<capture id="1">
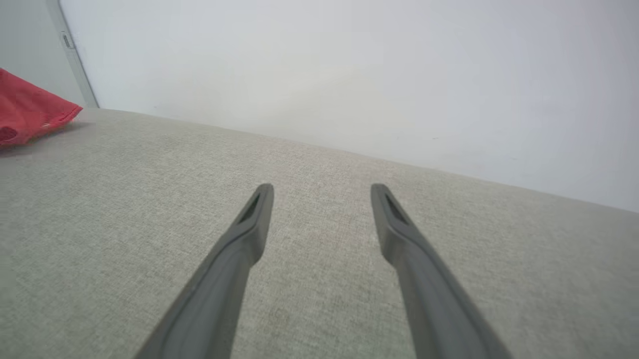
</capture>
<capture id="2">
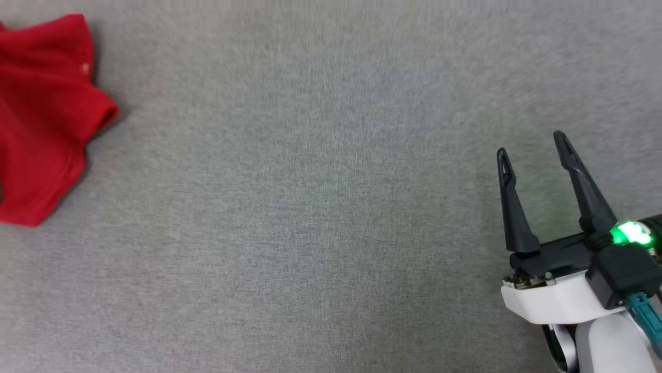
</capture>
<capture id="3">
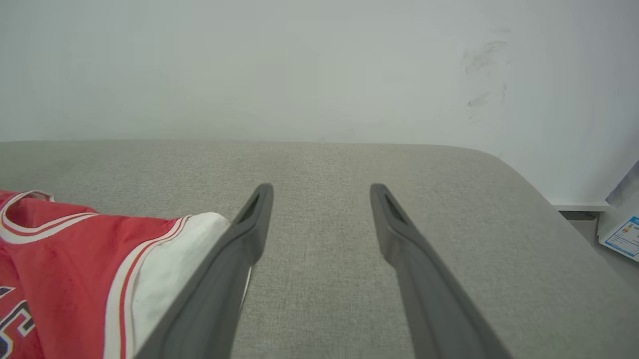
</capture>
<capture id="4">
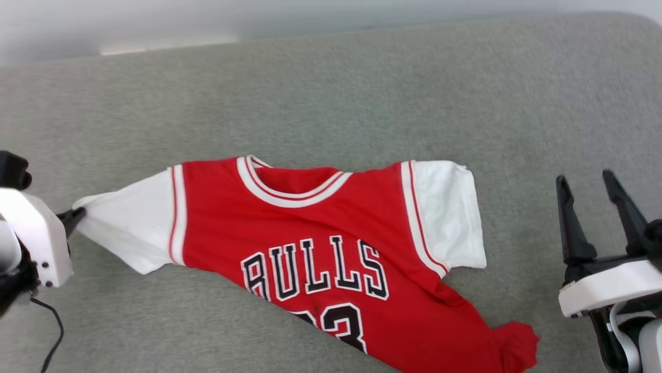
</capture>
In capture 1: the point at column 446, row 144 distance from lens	47.4 centimetres.
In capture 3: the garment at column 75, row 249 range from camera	19.7 centimetres.
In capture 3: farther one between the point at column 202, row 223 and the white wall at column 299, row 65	The white wall at column 299, row 65.
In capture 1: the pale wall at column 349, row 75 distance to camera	47.2 centimetres.
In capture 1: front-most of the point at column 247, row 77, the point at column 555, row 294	The point at column 555, row 294.
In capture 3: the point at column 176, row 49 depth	50.5 centimetres.
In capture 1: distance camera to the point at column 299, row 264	16.5 centimetres.
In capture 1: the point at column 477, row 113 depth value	43.2 centimetres.
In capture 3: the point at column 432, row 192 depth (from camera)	31.2 centimetres.
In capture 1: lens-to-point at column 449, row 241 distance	19.4 centimetres.
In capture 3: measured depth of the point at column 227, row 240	7.8 centimetres.
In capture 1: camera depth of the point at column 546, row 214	24.3 centimetres.
